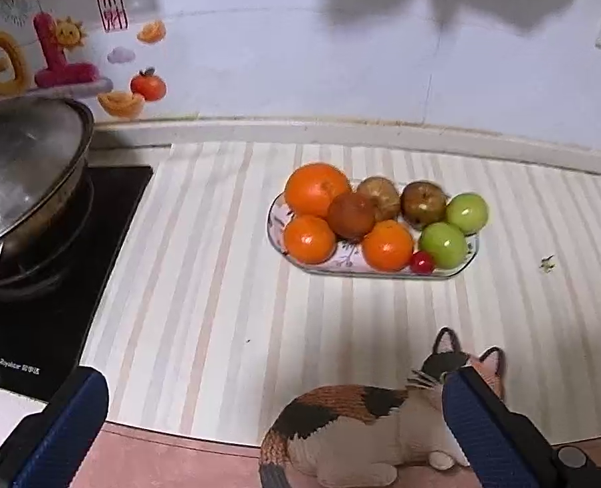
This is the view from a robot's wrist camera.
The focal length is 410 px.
Out of the point at (x=291, y=286) and the point at (x=115, y=137), which is closer in? Use a full sentence. Answer: Checking the point at (x=291, y=286) against the point at (x=115, y=137), the one with less depth is the point at (x=291, y=286).
What distance is there between the point at (x=115, y=137) and the point at (x=245, y=199), in inches? Use a full sentence. Answer: Between the point at (x=115, y=137) and the point at (x=245, y=199), the distance is 11.2in.
Given the point at (x=453, y=285) and the point at (x=478, y=128), return the one farther from the camera. Use a full sentence. Answer: Between the point at (x=478, y=128) and the point at (x=453, y=285), the one that lies farther from the camera is the point at (x=478, y=128).
Give me the range from the camera to the point at (x=373, y=72). I need it in inches. Use a full sentence. Answer: The camera sees the point at (x=373, y=72) at a depth of 22.1in.
